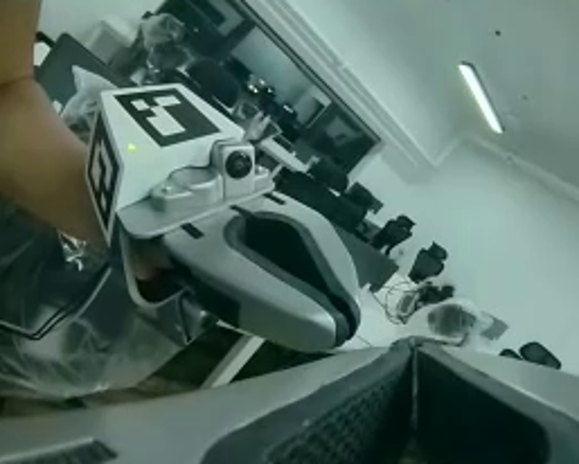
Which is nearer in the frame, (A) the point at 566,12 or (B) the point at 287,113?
(A) the point at 566,12

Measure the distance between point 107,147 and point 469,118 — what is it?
611.3 cm

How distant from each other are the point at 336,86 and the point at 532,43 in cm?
280.5

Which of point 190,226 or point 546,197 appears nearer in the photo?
point 190,226

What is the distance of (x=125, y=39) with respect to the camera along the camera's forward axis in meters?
3.219

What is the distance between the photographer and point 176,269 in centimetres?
19.8

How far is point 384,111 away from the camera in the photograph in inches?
192.04

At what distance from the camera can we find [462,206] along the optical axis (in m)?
4.876

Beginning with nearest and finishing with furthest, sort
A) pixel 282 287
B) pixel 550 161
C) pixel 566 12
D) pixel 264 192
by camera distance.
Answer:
pixel 282 287, pixel 264 192, pixel 566 12, pixel 550 161

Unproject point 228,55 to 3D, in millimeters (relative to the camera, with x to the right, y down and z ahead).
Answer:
(-936, -2327, 4422)

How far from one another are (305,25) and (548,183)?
13.313 feet

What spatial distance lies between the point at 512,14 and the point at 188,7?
3.934 meters

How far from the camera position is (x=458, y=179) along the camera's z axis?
5.092 metres

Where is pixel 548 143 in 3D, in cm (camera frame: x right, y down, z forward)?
(378.0, -129.1, 392.3)

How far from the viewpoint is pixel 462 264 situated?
4572 mm

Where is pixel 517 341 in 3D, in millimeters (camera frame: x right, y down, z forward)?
(2780, 1528, 3645)

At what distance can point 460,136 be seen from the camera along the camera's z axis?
5.332m

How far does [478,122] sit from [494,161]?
829 millimetres

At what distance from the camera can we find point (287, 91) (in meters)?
4.884

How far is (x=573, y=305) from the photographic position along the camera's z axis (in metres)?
3.217

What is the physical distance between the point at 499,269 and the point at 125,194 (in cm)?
494.3

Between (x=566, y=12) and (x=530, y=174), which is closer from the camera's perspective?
(x=566, y=12)

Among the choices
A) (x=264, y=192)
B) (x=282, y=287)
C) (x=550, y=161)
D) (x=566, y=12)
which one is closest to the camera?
(x=282, y=287)
